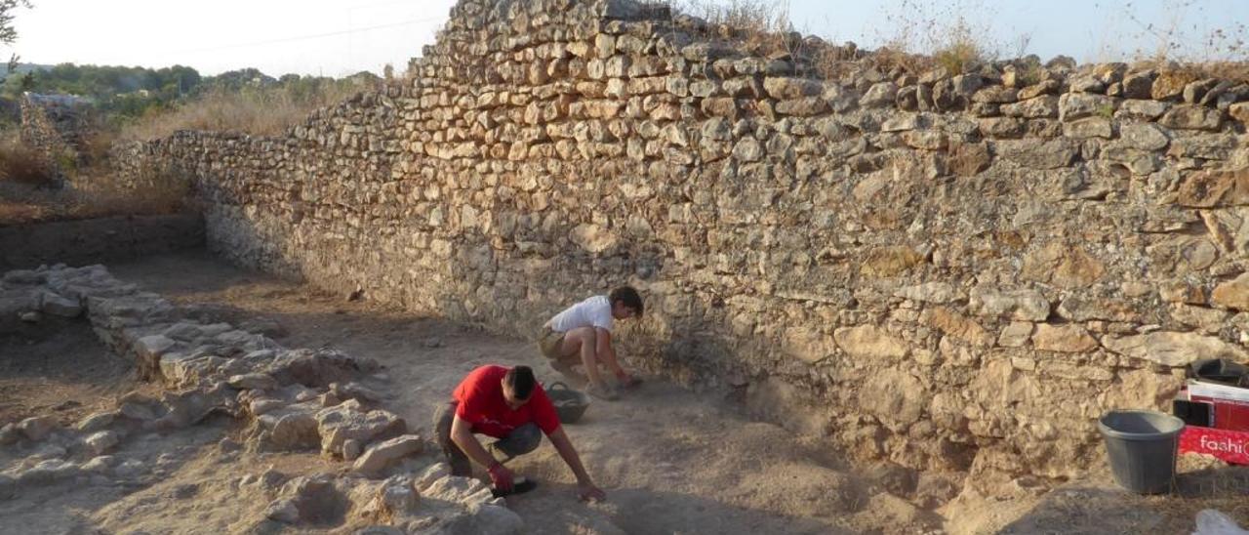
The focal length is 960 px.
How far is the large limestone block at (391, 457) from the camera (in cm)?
521.1
